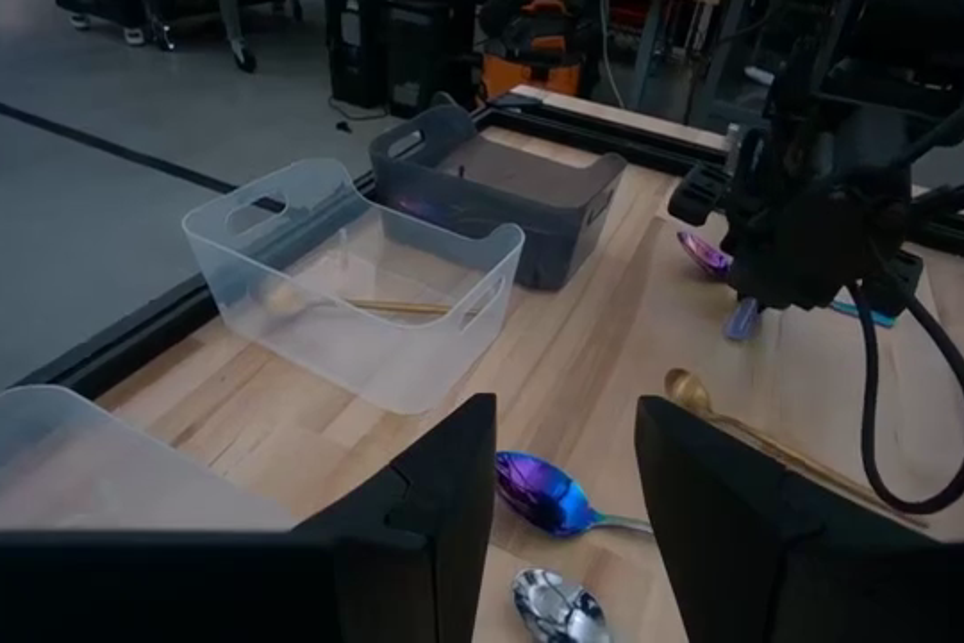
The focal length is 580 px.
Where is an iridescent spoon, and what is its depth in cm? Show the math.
Position in the image: (541, 492)
Endpoints: (551, 532), (578, 487)
Apparent size = sqrt((578 - 551)**2 + (532 - 487)**2) = 52 px
Physical size ~ 2.9 cm
Distance = focal length * physical size / apparent size = 580 * 2.9 / 52 = 32.3 cm
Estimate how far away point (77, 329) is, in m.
1.535
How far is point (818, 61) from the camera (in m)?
0.305
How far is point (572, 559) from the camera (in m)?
0.304
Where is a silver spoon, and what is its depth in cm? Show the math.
Position in the image: (561, 613)
Endpoints: (515, 605), (598, 605)
Apparent size = 598 - 515 = 83 px
Physical size ~ 4.0 cm
Distance = focal length * physical size / apparent size = 580 * 4.0 / 83 = 28.0 cm
